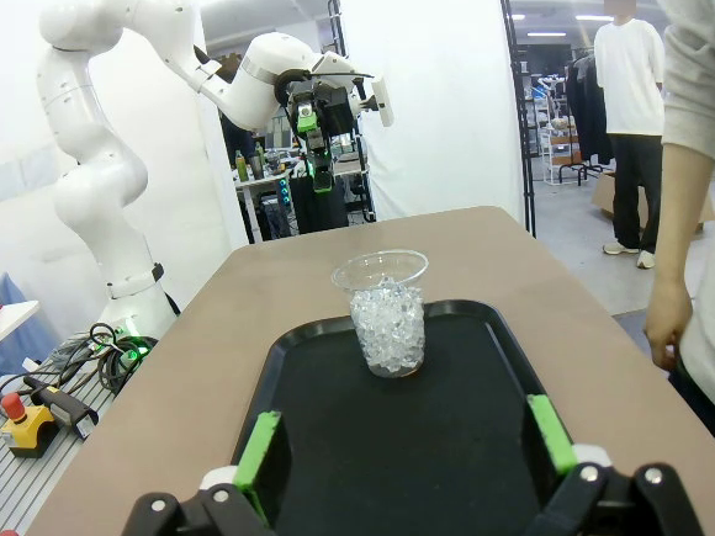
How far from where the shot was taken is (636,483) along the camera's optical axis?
8.2cm

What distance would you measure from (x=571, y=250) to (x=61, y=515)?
3122 mm

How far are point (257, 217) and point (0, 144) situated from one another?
2.268m

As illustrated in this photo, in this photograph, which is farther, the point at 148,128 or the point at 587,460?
the point at 148,128

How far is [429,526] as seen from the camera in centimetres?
25.9

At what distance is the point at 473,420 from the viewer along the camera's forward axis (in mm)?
350

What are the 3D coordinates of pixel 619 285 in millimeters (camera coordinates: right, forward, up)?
(1526, 2274, -98)

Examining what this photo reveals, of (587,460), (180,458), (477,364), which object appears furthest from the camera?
(477,364)

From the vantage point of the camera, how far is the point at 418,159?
2503 mm

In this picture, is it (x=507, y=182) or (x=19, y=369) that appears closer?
(x=19, y=369)

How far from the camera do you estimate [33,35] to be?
157.9 cm

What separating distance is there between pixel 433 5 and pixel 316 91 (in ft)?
6.789

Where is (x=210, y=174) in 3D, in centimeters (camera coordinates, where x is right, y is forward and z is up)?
(-65.3, 186.1, 41.4)

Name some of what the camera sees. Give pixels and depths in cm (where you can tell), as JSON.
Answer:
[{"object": "tray", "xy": [296, 457]}, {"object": "cup", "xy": [388, 316], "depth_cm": 39.5}]

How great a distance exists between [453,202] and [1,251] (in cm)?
271.0

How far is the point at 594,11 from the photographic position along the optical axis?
4.882 meters

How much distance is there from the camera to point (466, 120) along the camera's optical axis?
2394 millimetres

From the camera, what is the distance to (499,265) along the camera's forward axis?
63.6 cm
